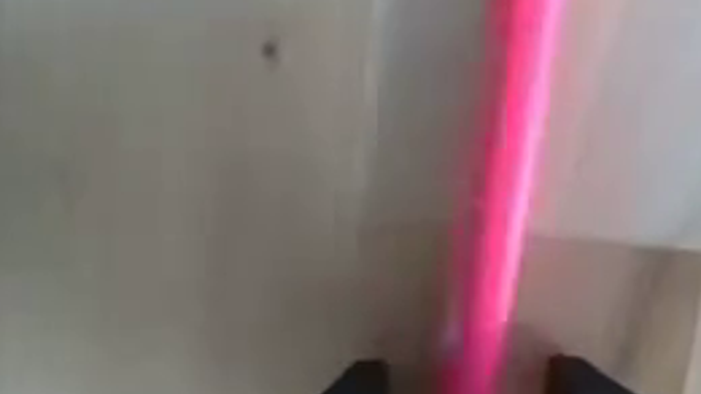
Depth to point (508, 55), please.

about 86 mm

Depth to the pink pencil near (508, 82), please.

about 86 mm

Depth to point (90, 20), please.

about 88 mm

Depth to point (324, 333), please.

about 91 mm

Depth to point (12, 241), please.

about 91 mm

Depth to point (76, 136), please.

about 89 mm

